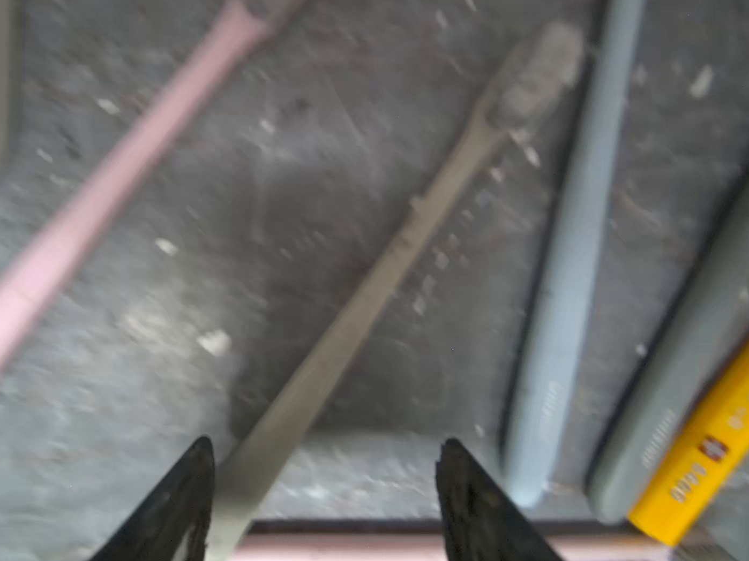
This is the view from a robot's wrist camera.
### Is the tool tip left of the yellow toothbrush?
yes

### Distance from the jaw tips to the yellow toothbrush along the approach axis? Answer in inches.
0.4 inches

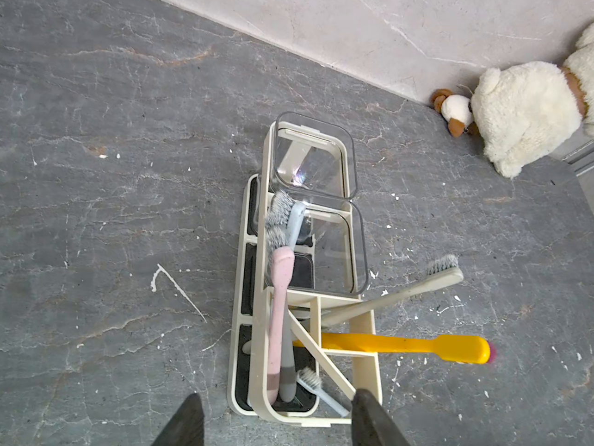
### Distance from the jaw tips to the pink toothbrush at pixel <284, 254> along the approach axis? Answer in inches.
5.0 inches

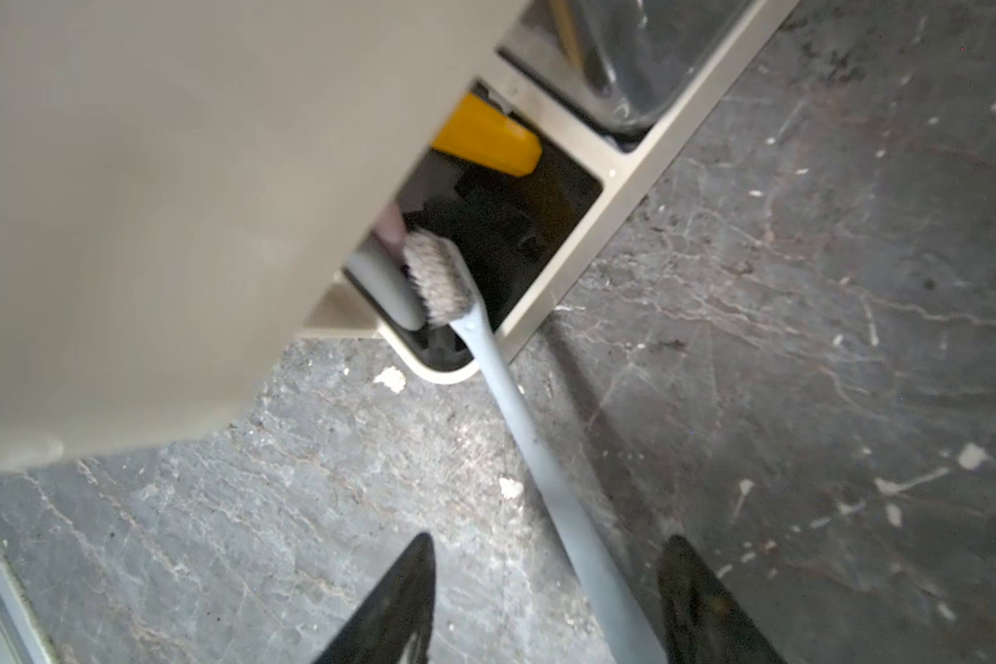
### Distance from the jaw tips to the grey toothbrush at pixel <439, 271> along the approach axis? Answer in inches.
1.2 inches

